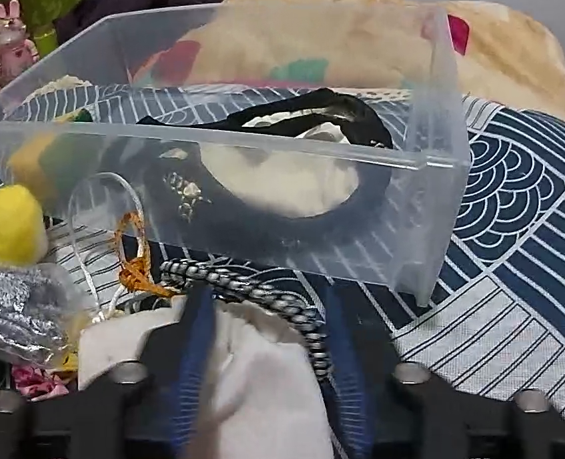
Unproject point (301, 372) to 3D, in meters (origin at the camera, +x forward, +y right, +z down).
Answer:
(0.110, 0.005, 0.040)

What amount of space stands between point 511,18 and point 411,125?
0.60m

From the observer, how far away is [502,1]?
1.15 m

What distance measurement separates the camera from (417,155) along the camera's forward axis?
0.12 metres

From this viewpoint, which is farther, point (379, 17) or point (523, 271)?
point (379, 17)

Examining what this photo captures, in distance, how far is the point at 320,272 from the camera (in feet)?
0.58

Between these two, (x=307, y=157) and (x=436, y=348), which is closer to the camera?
(x=307, y=157)

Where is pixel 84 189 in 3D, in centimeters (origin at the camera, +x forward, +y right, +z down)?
(18.7, -9.8, -1.9)

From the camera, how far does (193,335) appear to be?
9.2cm

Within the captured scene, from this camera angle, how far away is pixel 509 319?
15.2 cm

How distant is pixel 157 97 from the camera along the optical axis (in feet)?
1.03

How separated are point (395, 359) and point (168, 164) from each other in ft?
0.36

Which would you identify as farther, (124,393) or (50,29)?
(50,29)

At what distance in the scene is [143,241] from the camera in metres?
0.18

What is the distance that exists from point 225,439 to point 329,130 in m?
0.15

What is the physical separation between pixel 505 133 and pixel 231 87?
0.666 feet

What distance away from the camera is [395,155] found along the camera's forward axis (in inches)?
4.72

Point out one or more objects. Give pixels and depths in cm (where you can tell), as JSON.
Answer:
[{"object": "clear plastic box", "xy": [437, 181]}, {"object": "white sock", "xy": [251, 455], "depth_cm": 9.4}, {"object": "yellow felt ball", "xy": [12, 225], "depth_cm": 17.6}]
